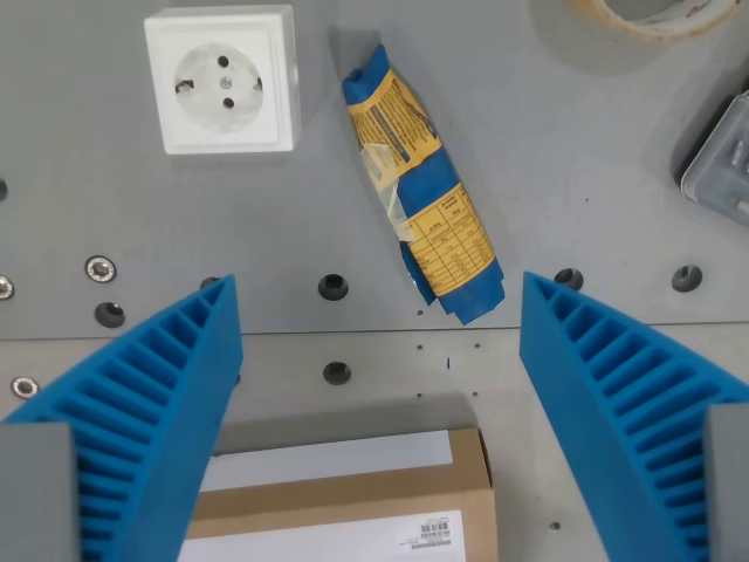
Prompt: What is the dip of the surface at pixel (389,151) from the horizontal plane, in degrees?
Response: 17

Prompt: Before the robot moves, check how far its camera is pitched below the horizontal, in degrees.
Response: 65

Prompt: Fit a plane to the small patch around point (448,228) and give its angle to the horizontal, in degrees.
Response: 10

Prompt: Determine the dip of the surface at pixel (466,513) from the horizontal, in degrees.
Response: 3

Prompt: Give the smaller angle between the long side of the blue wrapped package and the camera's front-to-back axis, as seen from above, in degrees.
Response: 26

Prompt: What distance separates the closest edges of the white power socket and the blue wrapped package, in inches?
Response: 1

